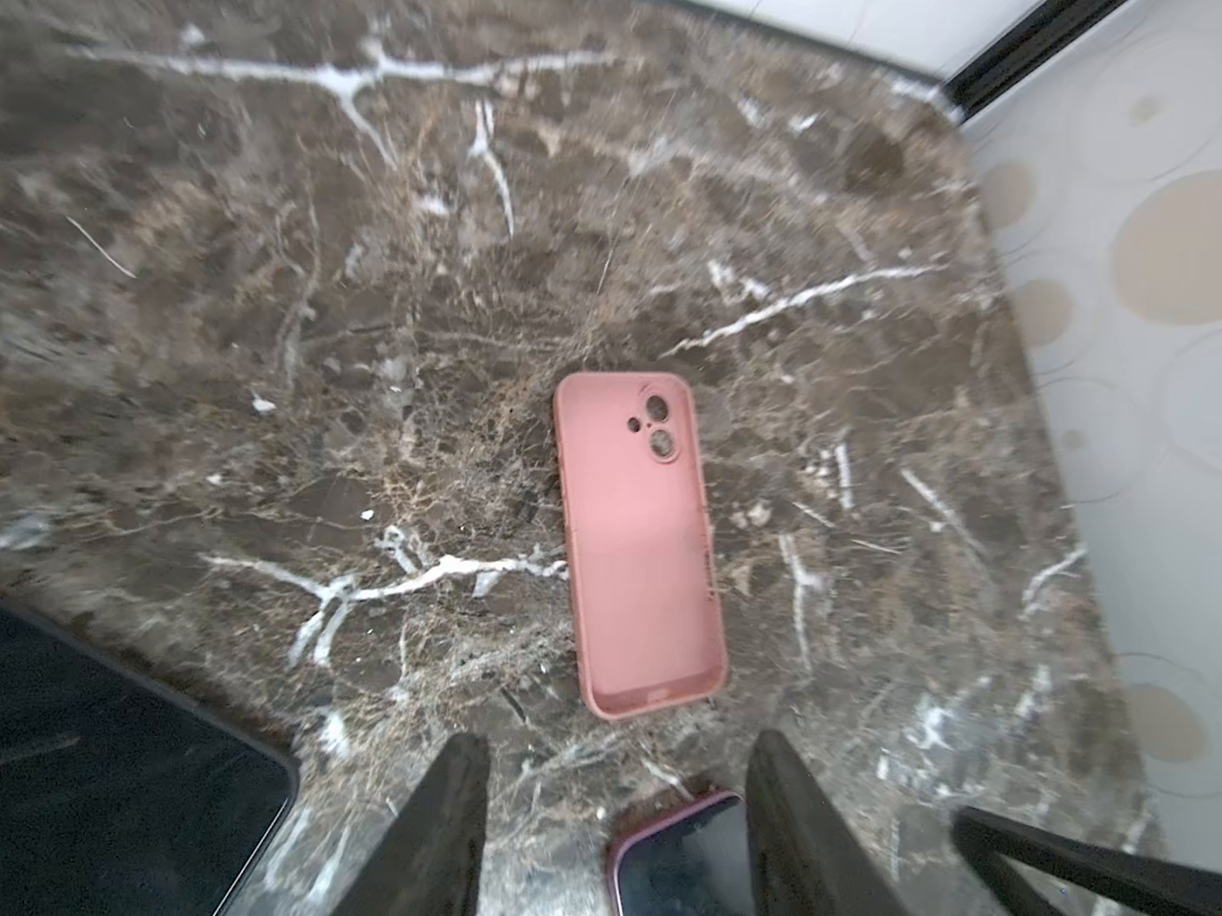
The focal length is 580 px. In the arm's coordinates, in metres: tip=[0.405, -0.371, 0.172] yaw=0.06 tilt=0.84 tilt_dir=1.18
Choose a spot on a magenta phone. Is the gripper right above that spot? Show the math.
Magenta phone: at (681, 882)
Spot straight below the gripper: (429, 679)
Error right in the image ~ 0.111 m
Error up in the image ~ -0.083 m
Image right, in the arm's axes = (cos(yaw), sin(yaw)) = (cos(0.06), sin(0.06)) = (0.998, 0.060)
Image up, in the arm's axes = (-sin(yaw), cos(yaw)) = (-0.060, 0.998)
Move = error right * image right + error up * image up = 0.111 * (0.998, 0.060) + (-0.083) * (-0.060, 0.998) = (0.116, -0.076) m
New position = tip + move = (0.405, -0.371) + (0.116, -0.076) = (0.521, -0.447) m
Length of the move = sqrt(0.116**2 + (-0.076)**2) = 0.139 m
Lined up (within 0.02 m)? 0.139 >= 0.02, so no
